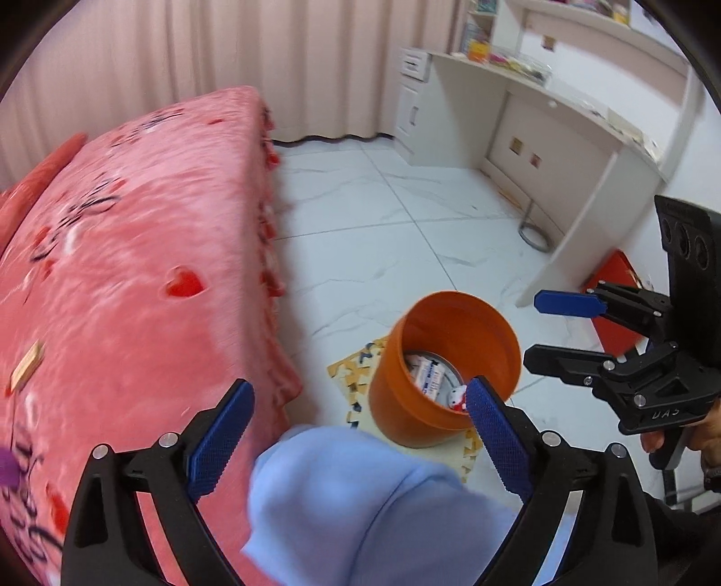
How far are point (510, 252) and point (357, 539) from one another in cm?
124.6

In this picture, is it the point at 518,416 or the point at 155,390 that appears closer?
the point at 518,416

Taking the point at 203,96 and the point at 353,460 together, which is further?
the point at 203,96

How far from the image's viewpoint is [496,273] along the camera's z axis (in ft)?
3.29

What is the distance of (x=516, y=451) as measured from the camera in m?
0.07

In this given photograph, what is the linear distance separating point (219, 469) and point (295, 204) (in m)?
1.22

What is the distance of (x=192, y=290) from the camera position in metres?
0.25

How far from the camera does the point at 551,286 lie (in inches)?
33.41

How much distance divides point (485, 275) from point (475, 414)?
1.01 meters

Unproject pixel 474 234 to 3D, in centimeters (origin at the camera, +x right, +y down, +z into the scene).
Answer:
(52.2, -33.9, 112.7)

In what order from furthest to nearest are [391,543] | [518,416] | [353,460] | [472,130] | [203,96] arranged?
[472,130] > [203,96] > [353,460] > [391,543] > [518,416]

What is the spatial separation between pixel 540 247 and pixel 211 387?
1.43 meters

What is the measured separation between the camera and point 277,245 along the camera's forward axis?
991mm

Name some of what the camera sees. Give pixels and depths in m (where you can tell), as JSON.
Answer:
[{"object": "orange bin", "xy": [405, 405], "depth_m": 0.389}, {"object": "white desk", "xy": [595, 203]}, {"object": "yellow foam mat", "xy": [352, 365], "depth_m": 0.736}, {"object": "red box", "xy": [614, 336]}, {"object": "pink bed", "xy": [134, 270], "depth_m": 0.244}]

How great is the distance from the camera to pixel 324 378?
725 millimetres

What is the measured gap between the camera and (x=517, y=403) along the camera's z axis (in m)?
0.70

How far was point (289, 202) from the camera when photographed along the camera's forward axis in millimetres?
1152

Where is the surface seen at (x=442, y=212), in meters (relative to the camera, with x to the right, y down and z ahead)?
(0.399, -0.463, 1.202)
